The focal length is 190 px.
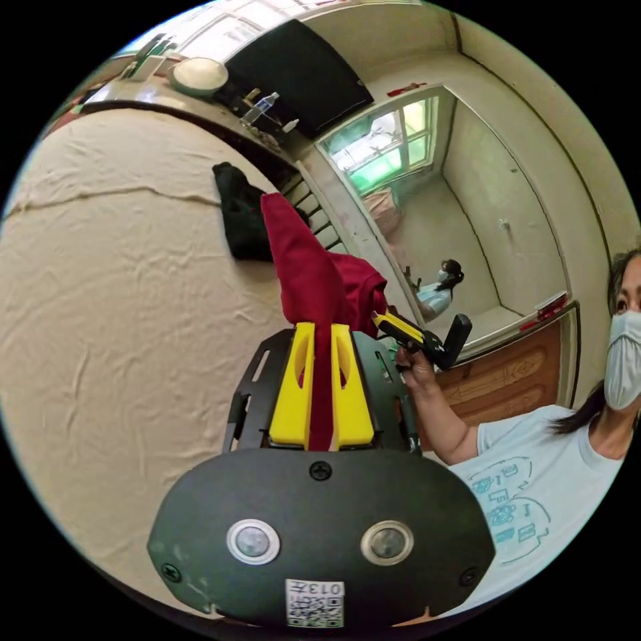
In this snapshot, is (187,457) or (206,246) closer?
(187,457)

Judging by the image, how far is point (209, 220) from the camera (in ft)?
1.17

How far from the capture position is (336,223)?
1068mm

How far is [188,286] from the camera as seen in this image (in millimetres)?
279

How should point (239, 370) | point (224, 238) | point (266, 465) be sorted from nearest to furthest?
point (266, 465), point (239, 370), point (224, 238)

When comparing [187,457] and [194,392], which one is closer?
[187,457]

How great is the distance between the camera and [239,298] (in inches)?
14.54

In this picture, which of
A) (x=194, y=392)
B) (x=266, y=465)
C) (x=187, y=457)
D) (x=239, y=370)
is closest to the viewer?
(x=266, y=465)

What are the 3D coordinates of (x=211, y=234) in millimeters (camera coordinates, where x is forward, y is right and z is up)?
(354, -252, 206)

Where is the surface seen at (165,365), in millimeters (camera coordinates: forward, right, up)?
(208, -226, -59)

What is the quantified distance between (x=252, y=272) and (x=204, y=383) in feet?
0.93

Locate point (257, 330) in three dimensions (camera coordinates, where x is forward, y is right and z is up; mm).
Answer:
(381, -138, -11)

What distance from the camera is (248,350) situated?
1.127ft

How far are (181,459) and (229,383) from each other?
0.483 ft

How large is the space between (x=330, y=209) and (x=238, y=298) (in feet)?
3.25

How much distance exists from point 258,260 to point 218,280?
0.15m

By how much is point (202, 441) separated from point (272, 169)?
1380mm

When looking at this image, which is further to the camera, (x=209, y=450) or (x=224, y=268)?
(x=224, y=268)

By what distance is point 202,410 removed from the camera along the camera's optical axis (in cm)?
22.9

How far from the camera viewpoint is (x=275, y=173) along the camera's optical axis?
3.242ft

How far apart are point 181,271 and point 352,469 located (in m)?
0.37

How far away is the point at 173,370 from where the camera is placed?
21.6 centimetres

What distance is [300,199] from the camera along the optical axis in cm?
112.0
